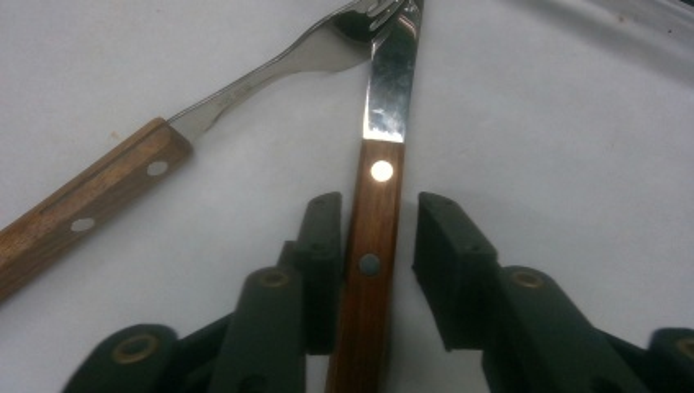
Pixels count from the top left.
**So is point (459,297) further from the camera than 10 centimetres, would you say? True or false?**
False.

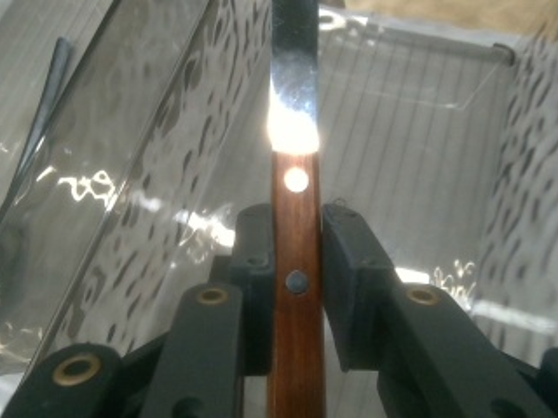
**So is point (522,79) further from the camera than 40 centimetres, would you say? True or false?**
False.

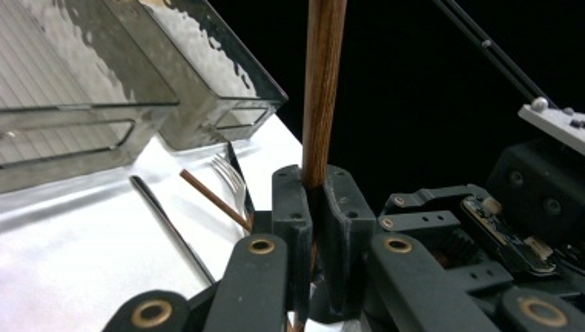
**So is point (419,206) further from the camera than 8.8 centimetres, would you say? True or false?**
True.

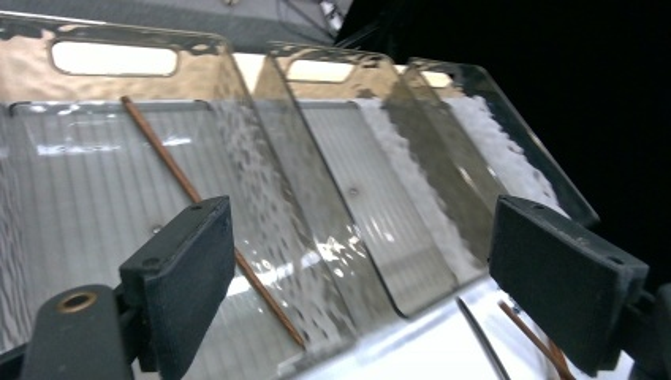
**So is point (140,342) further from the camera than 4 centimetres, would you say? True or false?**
True.

